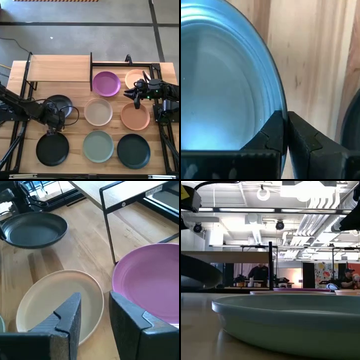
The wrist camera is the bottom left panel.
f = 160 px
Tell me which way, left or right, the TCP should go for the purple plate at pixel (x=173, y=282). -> That's right.
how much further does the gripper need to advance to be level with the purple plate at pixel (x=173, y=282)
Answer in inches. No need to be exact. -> About 7in, forward only.
